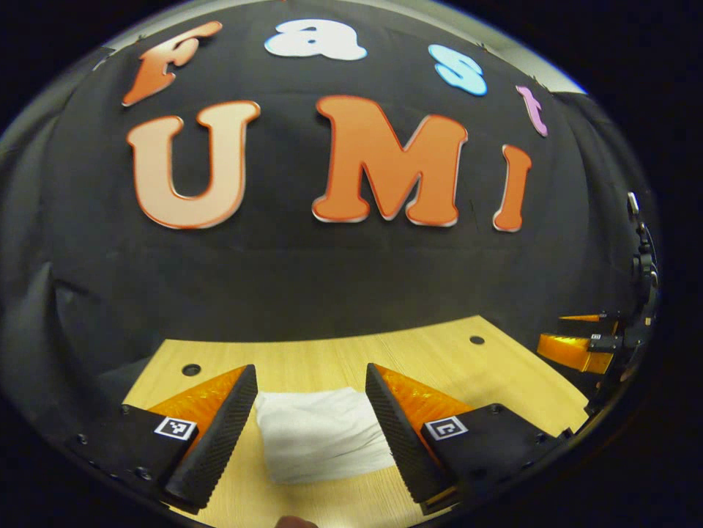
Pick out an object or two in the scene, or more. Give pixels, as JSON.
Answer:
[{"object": "white trousers", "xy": [318, 433]}, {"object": "wooden table", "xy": [311, 359]}]

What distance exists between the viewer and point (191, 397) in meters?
0.080

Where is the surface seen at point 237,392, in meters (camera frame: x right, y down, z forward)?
(-0.058, 0.079, 0.097)

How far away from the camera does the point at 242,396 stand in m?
0.102

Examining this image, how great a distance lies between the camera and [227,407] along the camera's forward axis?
0.262ft

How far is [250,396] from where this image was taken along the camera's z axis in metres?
0.118

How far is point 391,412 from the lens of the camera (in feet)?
0.300

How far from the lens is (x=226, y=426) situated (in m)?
0.070

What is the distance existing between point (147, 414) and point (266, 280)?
36.6cm

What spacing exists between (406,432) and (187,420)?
3.67 inches

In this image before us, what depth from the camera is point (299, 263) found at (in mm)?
404

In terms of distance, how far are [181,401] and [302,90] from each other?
43.4 cm

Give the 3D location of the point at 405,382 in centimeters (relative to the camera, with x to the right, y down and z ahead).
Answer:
(3.4, 7.6, 11.7)

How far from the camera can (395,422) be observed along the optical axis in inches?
3.33
